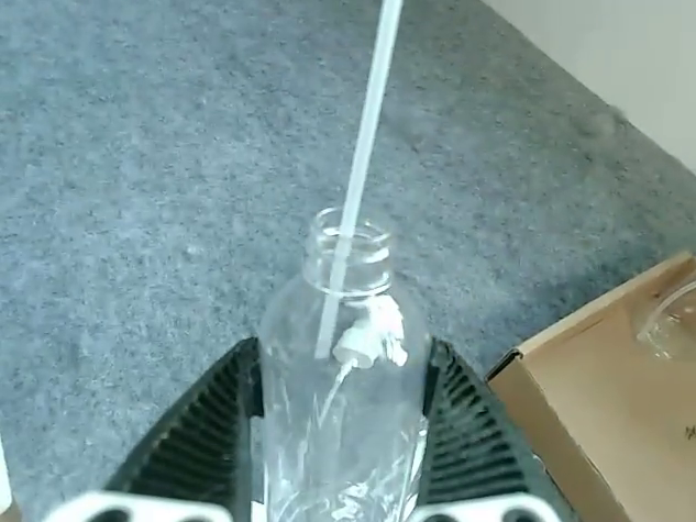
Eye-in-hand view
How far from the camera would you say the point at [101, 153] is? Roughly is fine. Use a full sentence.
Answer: The estimated depth of the point at [101, 153] from the camera is 32 cm.
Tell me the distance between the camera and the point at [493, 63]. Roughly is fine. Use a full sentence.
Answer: The point at [493, 63] is at a depth of 45 cm.
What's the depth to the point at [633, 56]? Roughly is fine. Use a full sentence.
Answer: The point at [633, 56] lies at roughly 41 cm from the camera.
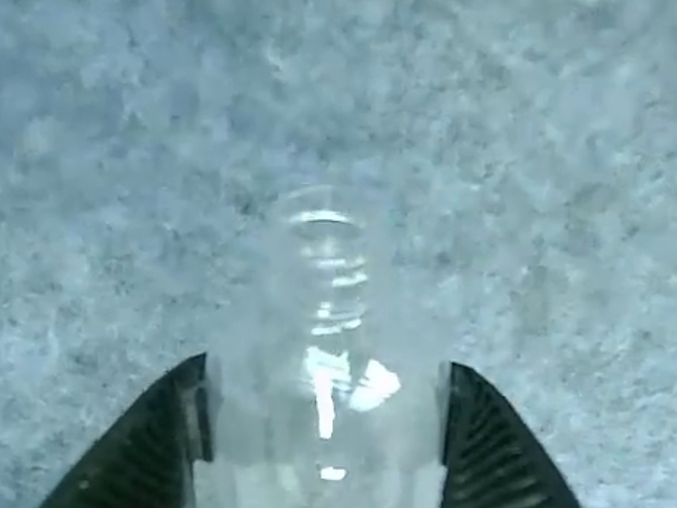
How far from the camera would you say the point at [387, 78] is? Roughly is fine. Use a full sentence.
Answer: The estimated depth of the point at [387, 78] from the camera is 13 cm.
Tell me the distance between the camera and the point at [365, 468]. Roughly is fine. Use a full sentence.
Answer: The point at [365, 468] is at a depth of 14 cm.
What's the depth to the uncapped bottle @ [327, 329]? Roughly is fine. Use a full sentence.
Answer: The uncapped bottle @ [327, 329] lies at roughly 13 cm from the camera.
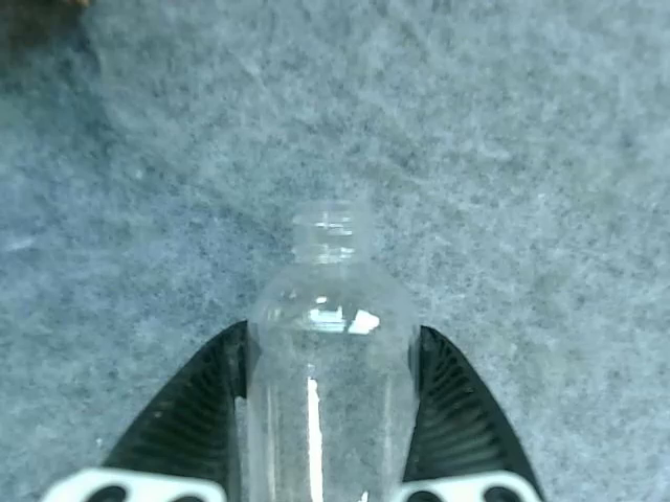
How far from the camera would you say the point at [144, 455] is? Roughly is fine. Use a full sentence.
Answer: The estimated depth of the point at [144, 455] from the camera is 8 cm.
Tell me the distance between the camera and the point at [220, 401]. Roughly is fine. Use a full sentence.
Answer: The point at [220, 401] is at a depth of 10 cm.
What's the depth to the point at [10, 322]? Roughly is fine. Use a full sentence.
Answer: The point at [10, 322] lies at roughly 15 cm from the camera.
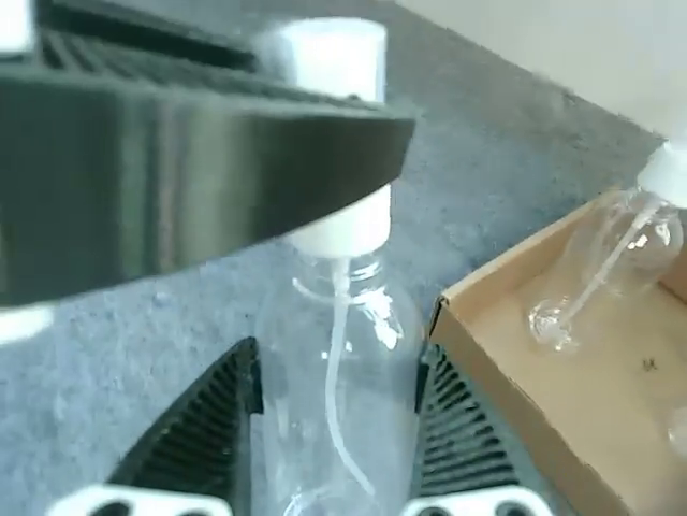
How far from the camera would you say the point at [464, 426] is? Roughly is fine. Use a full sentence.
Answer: The estimated depth of the point at [464, 426] from the camera is 9 cm.
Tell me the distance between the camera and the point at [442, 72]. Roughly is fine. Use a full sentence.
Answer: The point at [442, 72] is at a depth of 47 cm.
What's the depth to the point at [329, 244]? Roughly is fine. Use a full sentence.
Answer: The point at [329, 244] lies at roughly 11 cm from the camera.
